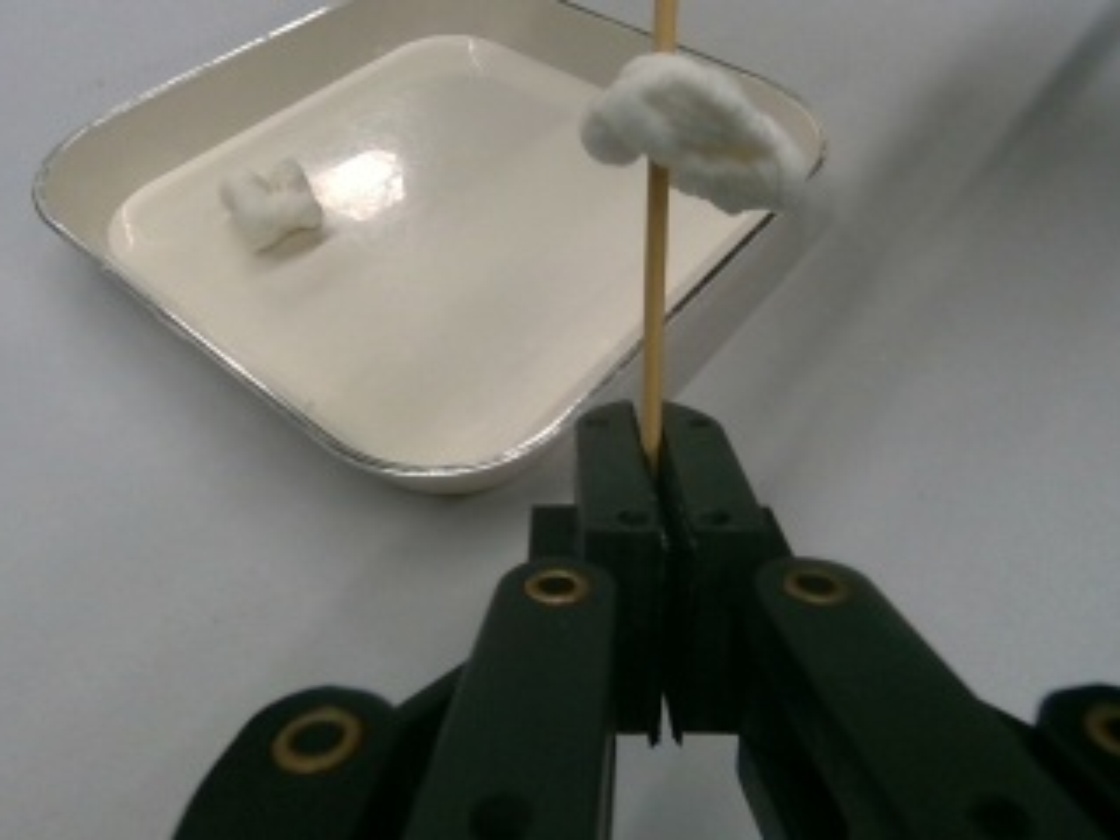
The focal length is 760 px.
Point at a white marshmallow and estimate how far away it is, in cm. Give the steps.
Pixel: (271, 201)
Endpoints: (232, 218), (310, 187)
Apparent span = sqrt((310 - 232)^2 + (218 - 187)^2) = 84 px
Physical span: about 2.0 cm
Distance from the camera = focal length * physical span / apparent span = 760 * 2.0 / 84 = 18.1 cm
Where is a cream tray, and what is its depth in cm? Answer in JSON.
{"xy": [425, 327], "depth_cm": 17.0}
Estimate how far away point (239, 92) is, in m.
0.209
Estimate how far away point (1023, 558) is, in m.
0.140
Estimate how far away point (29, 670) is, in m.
0.126
